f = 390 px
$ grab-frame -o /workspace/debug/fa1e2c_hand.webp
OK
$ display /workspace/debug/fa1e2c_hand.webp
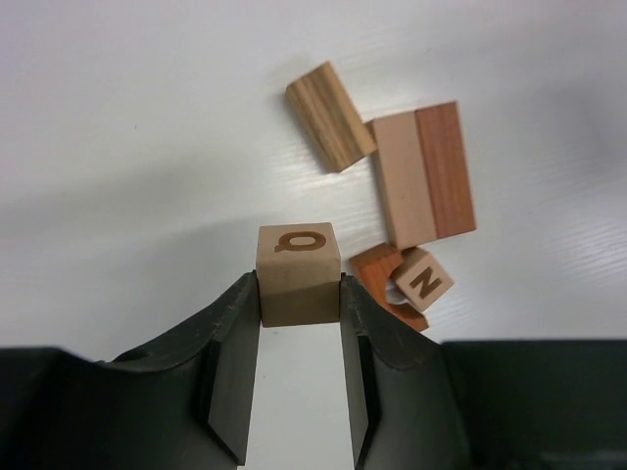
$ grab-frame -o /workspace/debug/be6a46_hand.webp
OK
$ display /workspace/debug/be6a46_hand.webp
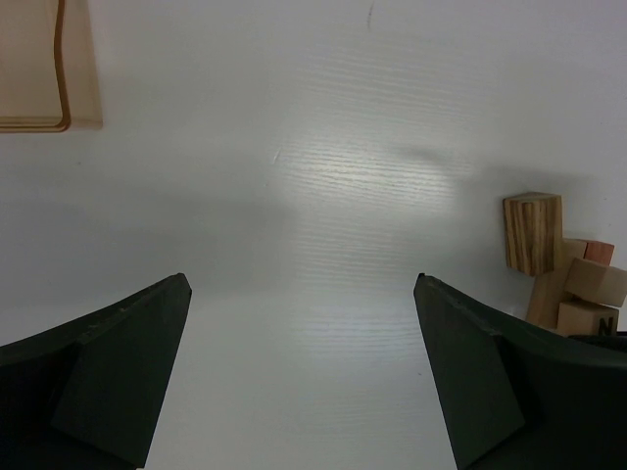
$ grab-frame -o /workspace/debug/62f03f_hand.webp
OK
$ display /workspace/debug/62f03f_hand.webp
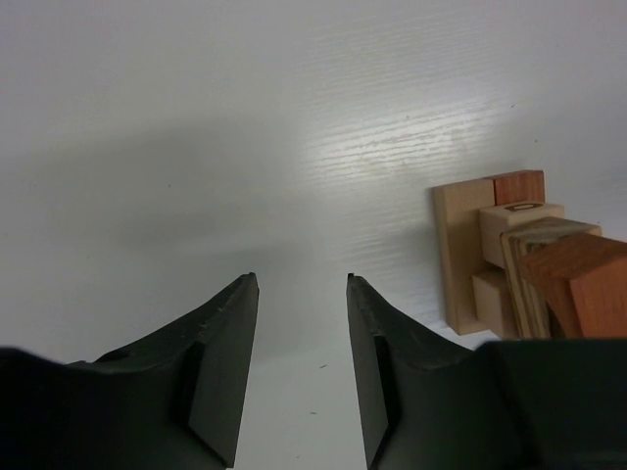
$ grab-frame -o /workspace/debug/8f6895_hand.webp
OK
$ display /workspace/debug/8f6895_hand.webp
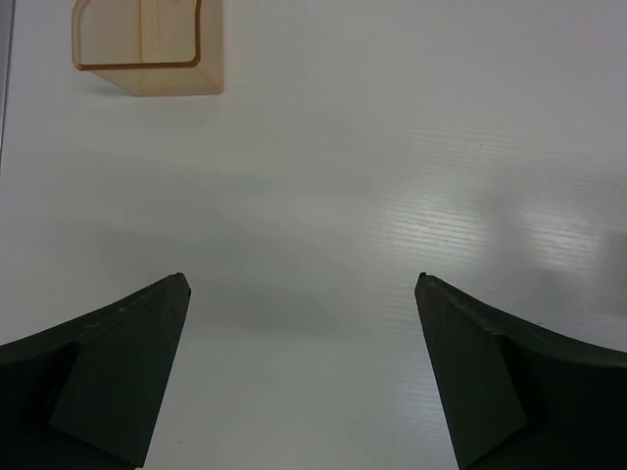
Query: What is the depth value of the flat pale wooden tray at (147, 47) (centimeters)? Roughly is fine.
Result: From where the picture was taken, the flat pale wooden tray at (147, 47) is about 29 centimetres away.
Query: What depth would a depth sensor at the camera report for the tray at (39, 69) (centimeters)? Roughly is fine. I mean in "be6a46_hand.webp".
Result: Looking through the camera, the tray at (39, 69) is about 22 centimetres away.
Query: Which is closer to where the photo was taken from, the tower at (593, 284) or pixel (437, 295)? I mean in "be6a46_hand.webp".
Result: Of the tower at (593, 284) and pixel (437, 295), the lower depth value goes to pixel (437, 295).
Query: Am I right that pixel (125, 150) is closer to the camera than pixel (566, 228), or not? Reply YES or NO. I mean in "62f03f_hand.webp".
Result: NO.
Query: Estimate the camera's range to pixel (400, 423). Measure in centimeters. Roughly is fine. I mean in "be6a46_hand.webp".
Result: Pixel (400, 423) is at a depth of 34 centimetres.
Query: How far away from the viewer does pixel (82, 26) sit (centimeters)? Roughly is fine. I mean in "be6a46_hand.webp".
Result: Judging by eye, pixel (82, 26) is 22 centimetres from the camera.
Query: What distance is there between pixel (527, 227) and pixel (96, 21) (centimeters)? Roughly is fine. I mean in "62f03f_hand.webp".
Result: Measured in 3D, the distance from pixel (527, 227) to pixel (96, 21) is 24 centimetres.
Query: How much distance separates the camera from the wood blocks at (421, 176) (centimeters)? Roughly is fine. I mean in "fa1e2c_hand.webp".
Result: The camera is separated from the wood blocks at (421, 176) by 26 centimetres.
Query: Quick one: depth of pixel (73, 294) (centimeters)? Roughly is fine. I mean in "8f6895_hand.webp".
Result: The picture puts pixel (73, 294) at a depth of 31 centimetres.
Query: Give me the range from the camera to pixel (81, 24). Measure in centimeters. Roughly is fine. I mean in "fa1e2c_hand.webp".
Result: The range from the camera to pixel (81, 24) is 23 centimetres.
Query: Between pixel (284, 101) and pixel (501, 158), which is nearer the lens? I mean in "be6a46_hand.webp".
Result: Comparing pixel (501, 158) with pixel (284, 101), the nearer to the camera is pixel (284, 101).
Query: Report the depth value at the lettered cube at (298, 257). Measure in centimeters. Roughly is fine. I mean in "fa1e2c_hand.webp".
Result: The picture puts the lettered cube at (298, 257) at a depth of 13 centimetres.
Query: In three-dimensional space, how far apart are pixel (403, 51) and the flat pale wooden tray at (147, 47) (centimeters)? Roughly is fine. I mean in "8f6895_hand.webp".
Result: A string stretched from pixel (403, 51) to the flat pale wooden tray at (147, 47) would measure 20 centimetres.
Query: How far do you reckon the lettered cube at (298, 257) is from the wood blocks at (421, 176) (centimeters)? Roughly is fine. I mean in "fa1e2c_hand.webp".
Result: In the real scene, the lettered cube at (298, 257) and the wood blocks at (421, 176) are separated by 15 centimetres, point to point.
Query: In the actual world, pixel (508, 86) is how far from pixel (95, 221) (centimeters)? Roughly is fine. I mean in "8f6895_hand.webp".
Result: The vector from pixel (508, 86) to pixel (95, 221) has a length of 33 centimetres.
